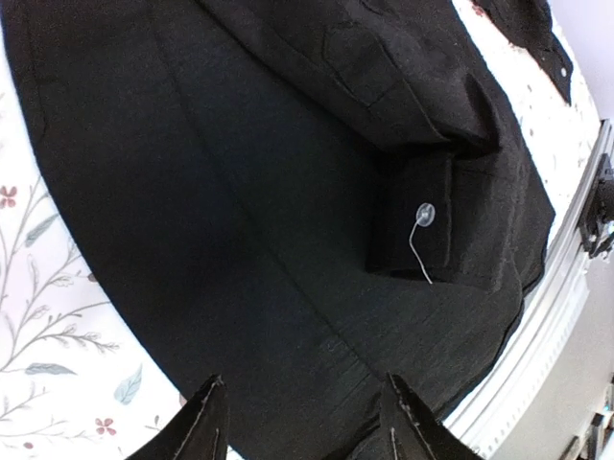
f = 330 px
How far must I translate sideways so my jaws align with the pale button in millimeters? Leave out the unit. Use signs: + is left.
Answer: -57
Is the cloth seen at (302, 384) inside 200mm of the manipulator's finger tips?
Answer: Yep
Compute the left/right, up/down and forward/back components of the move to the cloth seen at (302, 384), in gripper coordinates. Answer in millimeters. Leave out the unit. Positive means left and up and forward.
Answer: 1, -75, 58
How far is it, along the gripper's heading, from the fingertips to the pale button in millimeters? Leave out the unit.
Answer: 76
